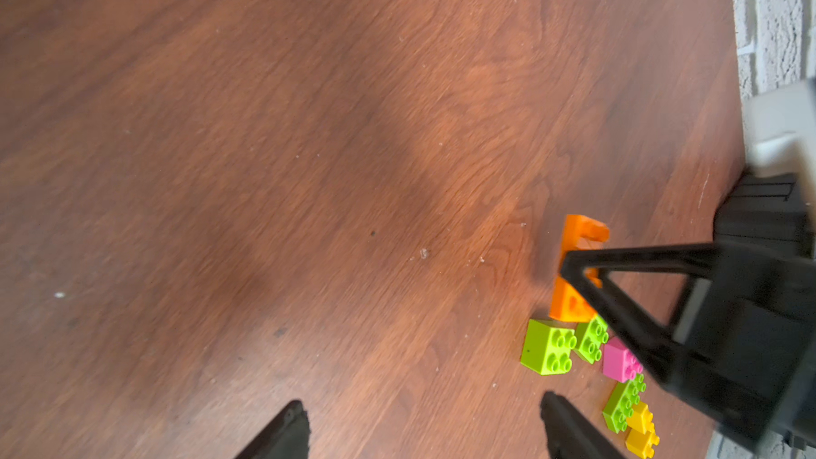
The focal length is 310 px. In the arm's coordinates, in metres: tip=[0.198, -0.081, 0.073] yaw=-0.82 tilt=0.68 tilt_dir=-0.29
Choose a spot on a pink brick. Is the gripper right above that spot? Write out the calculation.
Pink brick: pixel (622, 366)
Where the gripper would land: (350, 328)
Gap right in the image ≈ 0.251 m
Gap up in the image ≈ -0.093 m
Image right, in the arm's axes = (cos(yaw), sin(yaw)) = (cos(-0.82), sin(-0.82)) = (0.682, -0.731)
Image up, in the arm's axes = (-sin(yaw), cos(yaw)) = (0.731, 0.682)
Move = gap right · image right + gap up · image up = 0.251 · (0.682, -0.731) + (-0.093) · (0.731, 0.682) = (0.103, -0.247) m
Target = tip + move = (0.198, -0.081) + (0.103, -0.247) = (0.301, -0.328) m
Length of the move = √(0.103² + (-0.247)²) = 0.268 m
Lined up (within 0.02 m)? 0.268 ≥ 0.02, so no
